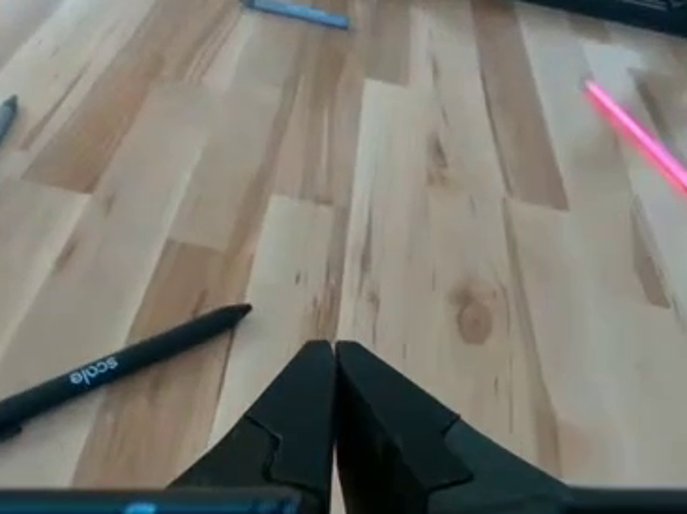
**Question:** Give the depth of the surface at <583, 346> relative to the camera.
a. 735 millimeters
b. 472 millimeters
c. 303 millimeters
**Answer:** c

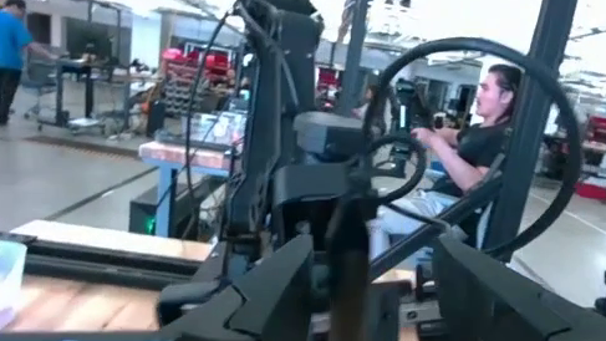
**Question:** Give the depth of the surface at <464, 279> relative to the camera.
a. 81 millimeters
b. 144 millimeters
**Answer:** a

